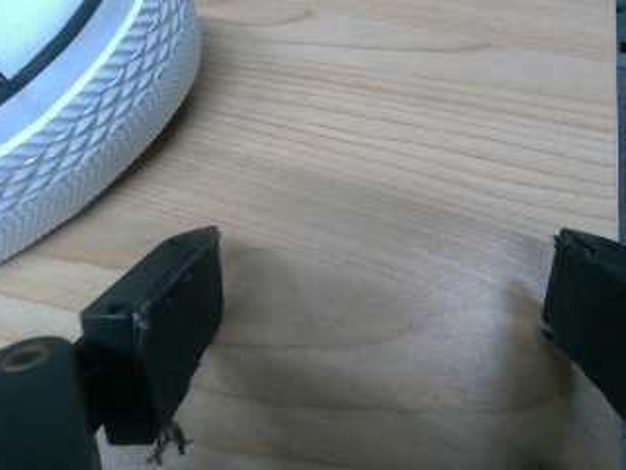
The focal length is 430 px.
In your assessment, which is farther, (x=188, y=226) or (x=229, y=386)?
(x=188, y=226)

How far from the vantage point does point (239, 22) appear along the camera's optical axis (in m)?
0.159

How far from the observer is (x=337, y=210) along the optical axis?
0.118 metres

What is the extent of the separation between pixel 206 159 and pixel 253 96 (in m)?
0.028

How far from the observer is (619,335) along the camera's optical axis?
6.7 cm

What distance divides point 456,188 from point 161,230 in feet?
0.272

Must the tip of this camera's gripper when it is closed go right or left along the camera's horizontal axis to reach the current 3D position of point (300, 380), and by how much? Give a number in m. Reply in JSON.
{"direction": "left", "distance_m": 0.019}

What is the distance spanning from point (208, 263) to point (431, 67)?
0.342 ft

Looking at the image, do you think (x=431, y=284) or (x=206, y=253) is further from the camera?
(x=431, y=284)

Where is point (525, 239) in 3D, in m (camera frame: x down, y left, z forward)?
(0.001, -0.057, 0.110)

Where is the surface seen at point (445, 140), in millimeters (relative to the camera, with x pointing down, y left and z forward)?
(-29, -40, 127)

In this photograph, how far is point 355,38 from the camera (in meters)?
0.152

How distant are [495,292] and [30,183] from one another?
113 mm

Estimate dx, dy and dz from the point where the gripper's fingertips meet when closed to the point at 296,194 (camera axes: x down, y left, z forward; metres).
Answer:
(-0.018, 0.021, 0.010)

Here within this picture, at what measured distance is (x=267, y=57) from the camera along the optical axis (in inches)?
5.86

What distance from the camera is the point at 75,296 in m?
0.111

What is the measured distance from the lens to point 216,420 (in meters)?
0.095

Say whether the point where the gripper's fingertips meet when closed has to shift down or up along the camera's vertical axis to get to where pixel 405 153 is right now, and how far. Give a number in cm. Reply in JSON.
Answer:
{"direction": "up", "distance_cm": 3.1}

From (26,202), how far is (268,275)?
59 millimetres

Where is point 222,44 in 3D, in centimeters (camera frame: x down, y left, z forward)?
(-6.8, 3.2, 15.4)

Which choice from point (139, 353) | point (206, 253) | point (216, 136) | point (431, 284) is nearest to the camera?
point (139, 353)

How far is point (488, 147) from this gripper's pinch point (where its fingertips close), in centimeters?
5.1

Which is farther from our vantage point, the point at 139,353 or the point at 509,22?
the point at 509,22

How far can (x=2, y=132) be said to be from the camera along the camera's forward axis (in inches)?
3.67

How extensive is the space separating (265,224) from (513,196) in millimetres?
70

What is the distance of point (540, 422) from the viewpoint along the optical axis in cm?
8.9

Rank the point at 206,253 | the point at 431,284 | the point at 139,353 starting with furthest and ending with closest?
1. the point at 431,284
2. the point at 206,253
3. the point at 139,353
